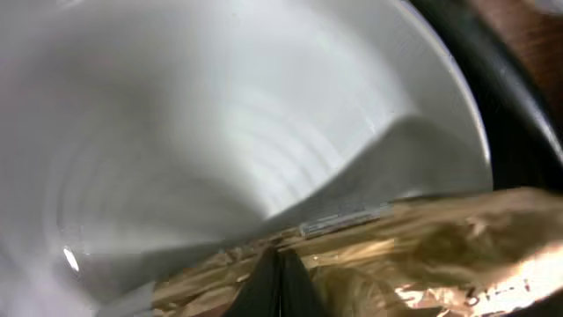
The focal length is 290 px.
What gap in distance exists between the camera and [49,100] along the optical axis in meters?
0.094

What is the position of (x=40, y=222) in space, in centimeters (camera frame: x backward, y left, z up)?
(-10.6, 8.9, -2.4)

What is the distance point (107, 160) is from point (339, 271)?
9.3 centimetres

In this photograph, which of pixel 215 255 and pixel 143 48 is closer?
pixel 143 48

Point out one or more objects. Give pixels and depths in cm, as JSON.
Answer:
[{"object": "gold-brown wrapper", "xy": [422, 256], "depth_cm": 10.5}, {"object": "plate", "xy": [221, 115], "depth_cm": 10.0}]

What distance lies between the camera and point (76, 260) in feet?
0.369

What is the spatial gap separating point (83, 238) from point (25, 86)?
0.058 m

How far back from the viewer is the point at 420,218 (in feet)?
0.345

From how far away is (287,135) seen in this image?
10.3cm

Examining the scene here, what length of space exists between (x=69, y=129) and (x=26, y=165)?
0.020 m

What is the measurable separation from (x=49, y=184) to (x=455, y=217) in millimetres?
147

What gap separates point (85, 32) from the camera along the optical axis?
88 millimetres

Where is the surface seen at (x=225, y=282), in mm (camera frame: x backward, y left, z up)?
(-105, 20, -46)

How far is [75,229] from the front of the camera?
10.9 centimetres

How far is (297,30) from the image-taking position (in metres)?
0.092

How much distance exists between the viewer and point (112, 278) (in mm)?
116
